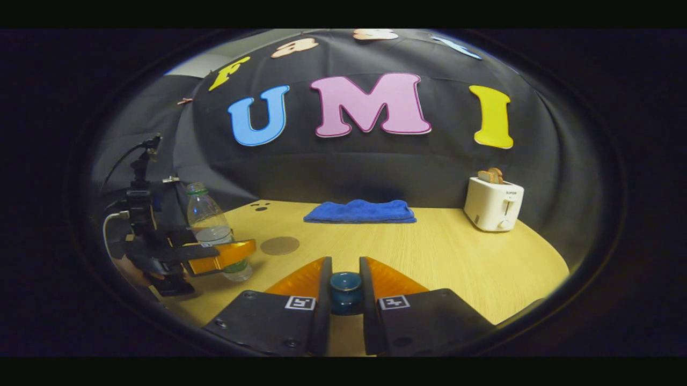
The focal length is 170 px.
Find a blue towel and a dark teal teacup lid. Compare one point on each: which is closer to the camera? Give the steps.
Blue towel: at (358, 212), depth: about 57.5 cm
Dark teal teacup lid: at (344, 280), depth: about 10.2 cm
Compare the depths: 10.2 < 57.5
Closer to the camera: dark teal teacup lid
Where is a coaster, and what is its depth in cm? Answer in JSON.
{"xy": [280, 245], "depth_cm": 41.6}
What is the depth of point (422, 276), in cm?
26.6
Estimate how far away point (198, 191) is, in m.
0.198
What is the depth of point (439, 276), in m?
0.254
